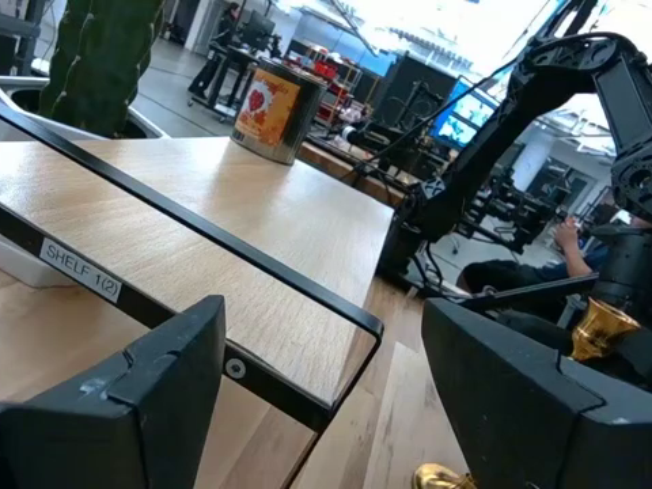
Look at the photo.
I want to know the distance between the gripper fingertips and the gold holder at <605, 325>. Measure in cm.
34.9
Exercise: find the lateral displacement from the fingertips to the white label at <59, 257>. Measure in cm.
9.8 to the left
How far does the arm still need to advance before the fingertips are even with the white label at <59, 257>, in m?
0.060
